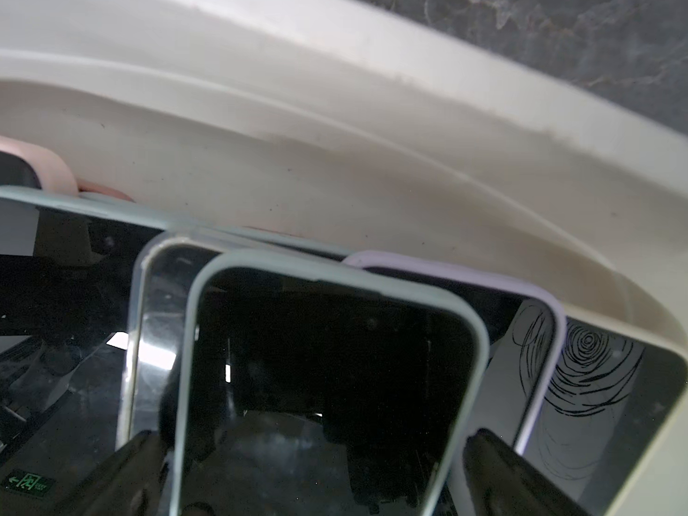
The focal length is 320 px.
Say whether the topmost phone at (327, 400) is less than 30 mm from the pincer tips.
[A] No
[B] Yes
[B] Yes
